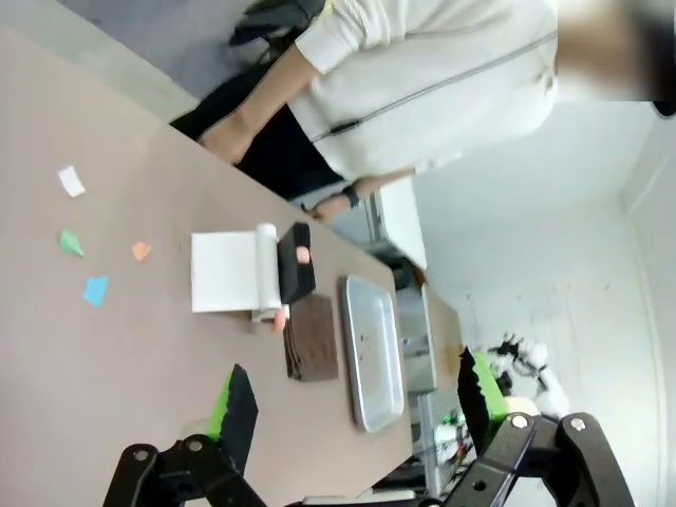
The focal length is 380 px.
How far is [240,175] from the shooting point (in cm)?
60.1

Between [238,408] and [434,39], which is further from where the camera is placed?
[434,39]

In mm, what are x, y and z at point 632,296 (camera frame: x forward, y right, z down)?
(3210, 3004, 241)

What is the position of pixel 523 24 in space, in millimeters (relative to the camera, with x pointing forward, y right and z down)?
(552, 332, -463)

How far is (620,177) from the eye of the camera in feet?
10.101

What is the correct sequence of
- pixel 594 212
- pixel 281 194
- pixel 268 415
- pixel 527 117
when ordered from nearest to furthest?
pixel 268 415
pixel 527 117
pixel 281 194
pixel 594 212

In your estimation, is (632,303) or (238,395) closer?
(238,395)

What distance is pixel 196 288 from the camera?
0.456 metres

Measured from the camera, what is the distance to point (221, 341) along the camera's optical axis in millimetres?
484

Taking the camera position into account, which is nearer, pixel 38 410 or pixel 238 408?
pixel 238 408

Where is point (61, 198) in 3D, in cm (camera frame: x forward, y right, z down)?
(30.3, -28.3, -7.5)

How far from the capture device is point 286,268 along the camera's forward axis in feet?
1.503

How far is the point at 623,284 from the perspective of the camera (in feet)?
10.774

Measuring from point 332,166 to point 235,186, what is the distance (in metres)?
0.304

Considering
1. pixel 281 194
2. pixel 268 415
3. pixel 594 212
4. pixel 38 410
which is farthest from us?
pixel 594 212

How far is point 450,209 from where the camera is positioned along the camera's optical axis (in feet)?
12.546

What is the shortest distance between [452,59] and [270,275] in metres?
0.510

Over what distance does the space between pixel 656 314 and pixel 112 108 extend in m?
4.219

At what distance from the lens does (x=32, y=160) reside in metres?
0.270

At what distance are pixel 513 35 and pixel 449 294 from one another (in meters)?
3.761

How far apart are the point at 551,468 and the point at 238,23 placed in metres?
2.951

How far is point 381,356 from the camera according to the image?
3.355 ft

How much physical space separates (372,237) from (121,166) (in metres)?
1.435
